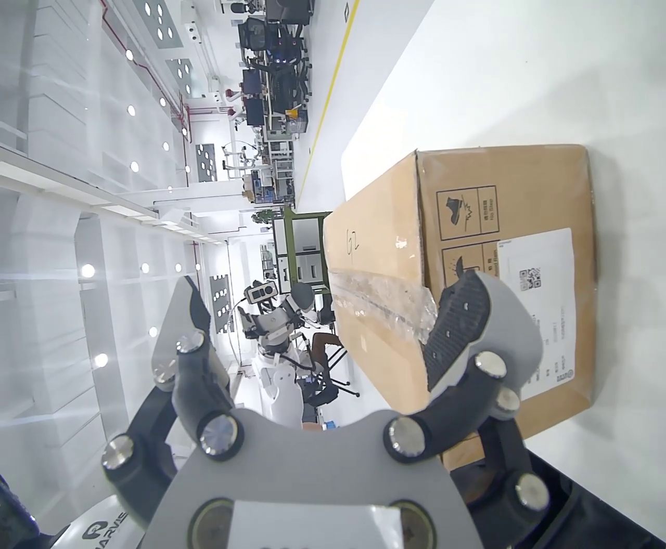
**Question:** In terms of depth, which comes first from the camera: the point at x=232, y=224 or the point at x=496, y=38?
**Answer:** the point at x=496, y=38

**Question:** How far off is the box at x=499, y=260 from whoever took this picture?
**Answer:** 0.2 m

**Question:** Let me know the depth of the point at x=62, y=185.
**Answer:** 3.4 m

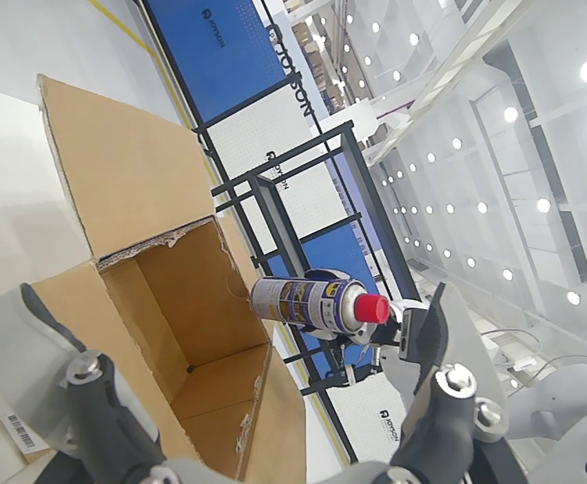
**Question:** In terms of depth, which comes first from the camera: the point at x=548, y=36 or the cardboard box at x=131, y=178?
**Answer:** the cardboard box at x=131, y=178

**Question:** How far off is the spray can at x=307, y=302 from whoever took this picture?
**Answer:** 0.4 m

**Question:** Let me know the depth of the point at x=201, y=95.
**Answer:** 3.3 m

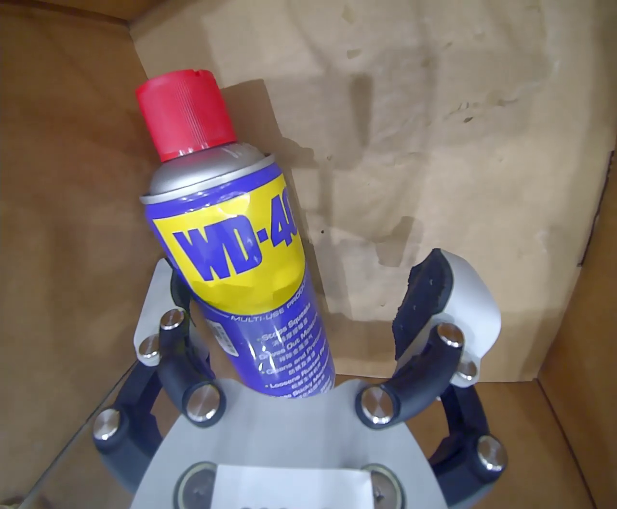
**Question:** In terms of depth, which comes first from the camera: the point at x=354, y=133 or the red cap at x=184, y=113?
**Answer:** the red cap at x=184, y=113

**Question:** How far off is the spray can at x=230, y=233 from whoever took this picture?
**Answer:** 0.1 m

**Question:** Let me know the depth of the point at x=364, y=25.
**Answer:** 0.1 m

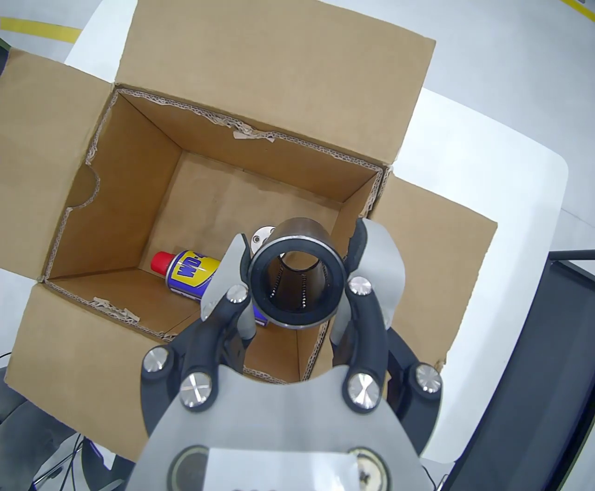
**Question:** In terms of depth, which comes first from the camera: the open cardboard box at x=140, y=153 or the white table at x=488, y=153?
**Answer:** the open cardboard box

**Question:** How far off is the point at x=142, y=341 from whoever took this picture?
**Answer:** 0.2 m

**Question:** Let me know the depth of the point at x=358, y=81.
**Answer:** 0.2 m

